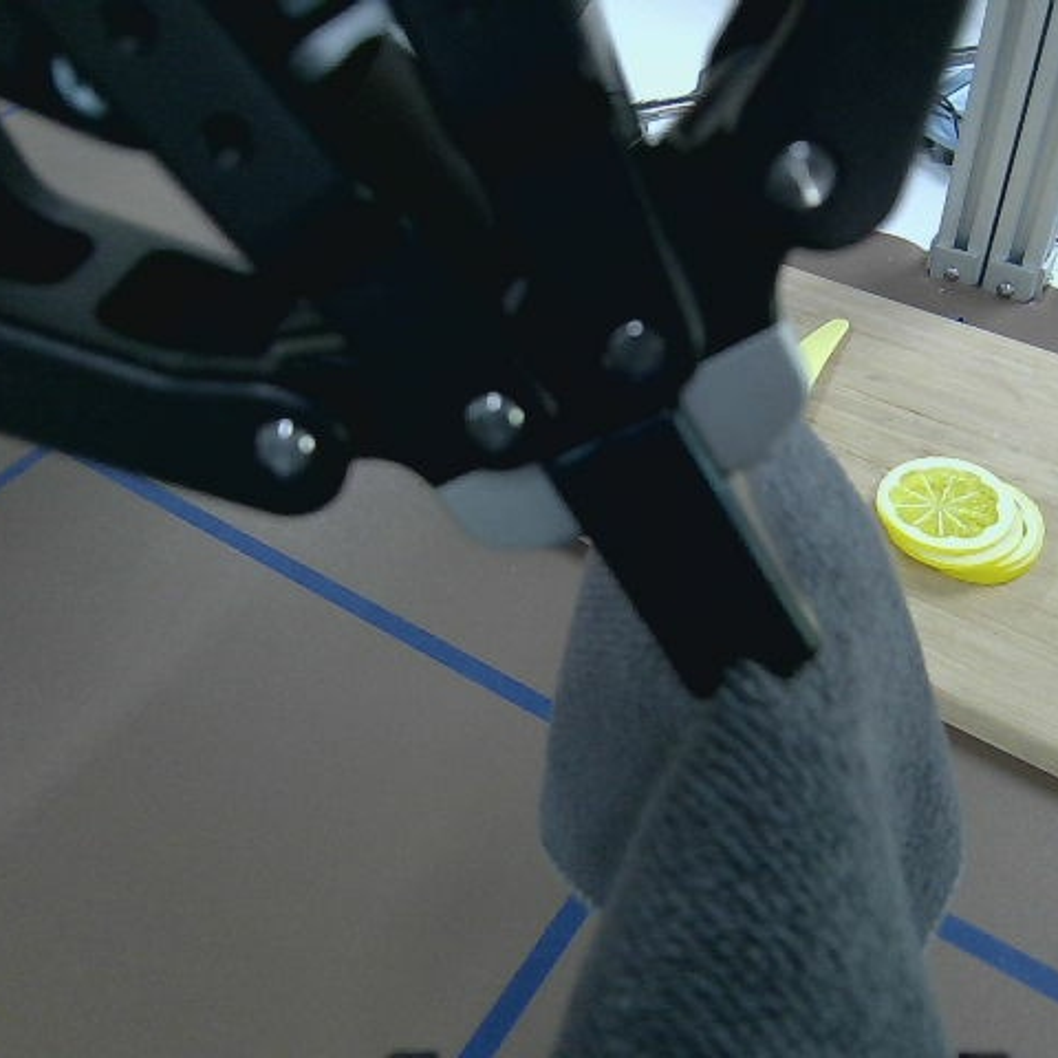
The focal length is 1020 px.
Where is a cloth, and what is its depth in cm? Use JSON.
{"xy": [761, 836], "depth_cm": 12.0}
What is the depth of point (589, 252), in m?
0.091
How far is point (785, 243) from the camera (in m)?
0.095
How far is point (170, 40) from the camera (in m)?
0.075
